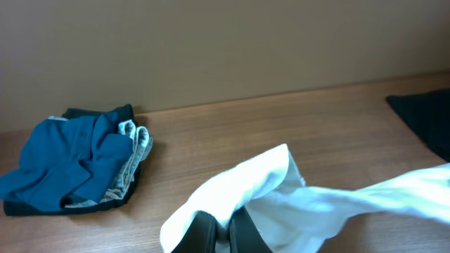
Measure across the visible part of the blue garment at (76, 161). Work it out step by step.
True size ≈ 22.6 cm
Edges: (18, 168), (129, 156)
Size in the image = √((129 − 18)² + (168 − 156)²) = 112 px
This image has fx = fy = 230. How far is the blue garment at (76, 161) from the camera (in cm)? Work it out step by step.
Distance = focal length × true size ÷ size in the image = 230 × 22.6 ÷ 112 = 46.4 cm
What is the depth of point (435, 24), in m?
0.600
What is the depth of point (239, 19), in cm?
51.7
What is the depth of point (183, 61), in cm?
58.1
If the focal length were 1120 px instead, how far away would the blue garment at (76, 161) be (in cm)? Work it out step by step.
Distance = focal length × true size ÷ size in the image = 1120 × 22.6 ÷ 112 = 226.0 cm
